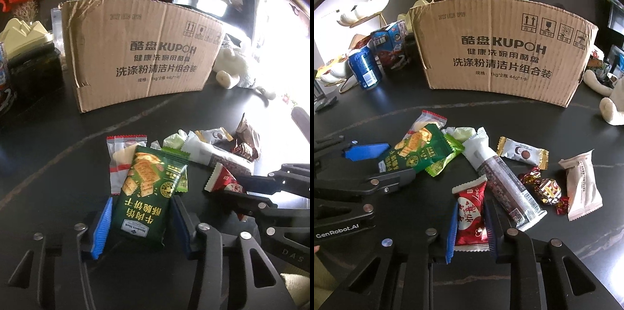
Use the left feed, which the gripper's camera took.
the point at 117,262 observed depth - 9.5 cm
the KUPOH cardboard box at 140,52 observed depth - 14.3 cm
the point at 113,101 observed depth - 18.7 cm
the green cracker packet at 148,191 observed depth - 11.8 cm
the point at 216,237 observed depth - 6.7 cm
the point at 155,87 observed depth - 20.6 cm
